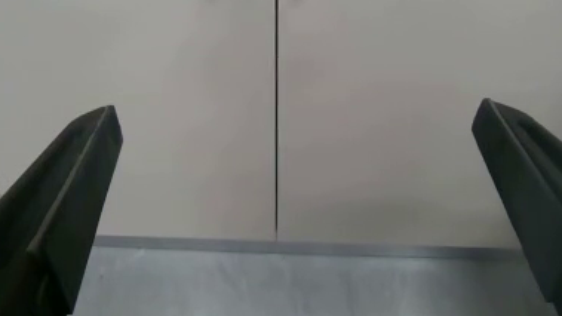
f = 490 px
Q: Tell me the distance from the camera to the spot at pixel (25, 103). Report lengths in cm. Round it.
A: approximately 54 cm
Q: Which has more distance from the camera: the spot at pixel (177, 291) or the spot at pixel (340, 129)?
A: the spot at pixel (177, 291)
Q: how far the spot at pixel (481, 31) from the spot at pixel (177, 291)
Report lengths in cm. Round it.
A: approximately 58 cm
Q: What is the depth value of the spot at pixel (381, 195), in cm? Round it.
A: approximately 65 cm
Q: What distance is the spot at pixel (387, 60) from the camera at, in cm? Round it.
A: approximately 50 cm
Q: What is the direct line distance between the spot at pixel (381, 195) and the spot at pixel (387, 60), in cm? Round it.
A: approximately 21 cm
Q: The spot at pixel (126, 281) — depth, in cm? Round it.
A: approximately 78 cm
Q: how far is the spot at pixel (340, 129) from the spot at pixel (25, 103) in real life
Report lengths in cm. Round it.
A: approximately 36 cm
